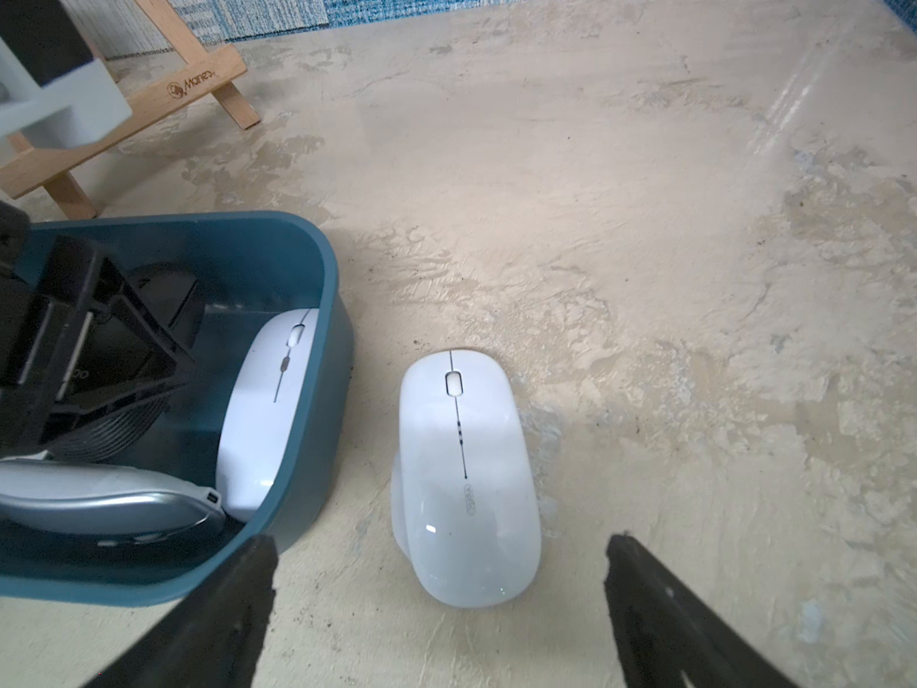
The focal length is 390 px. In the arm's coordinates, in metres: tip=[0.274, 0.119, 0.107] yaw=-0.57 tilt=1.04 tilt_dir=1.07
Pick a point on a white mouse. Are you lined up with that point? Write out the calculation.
White mouse: at (467, 531)
Where the gripper would land if it went straight down: (464, 578)
Gap right in the picture ≈ 0.002 m
Gap up in the picture ≈ 0.015 m
Picture right, in the arm's axes = (cos(yaw), sin(yaw)) = (cos(-0.57), sin(-0.57)) = (0.842, -0.540)
Picture up, in the arm's axes = (-sin(yaw), cos(yaw)) = (0.540, 0.842)
Move = gap right · picture right + gap up · picture up = 0.002 · (0.842, -0.540) + 0.015 · (0.540, 0.842) = (0.010, 0.012) m
Goal = tip + move = (0.274, 0.119) + (0.010, 0.012) = (0.284, 0.131) m
Distance to move = √(0.010² + 0.012²) = 0.016 m
Lined up (within 0.02 m)? 0.016 < 0.02, so yes
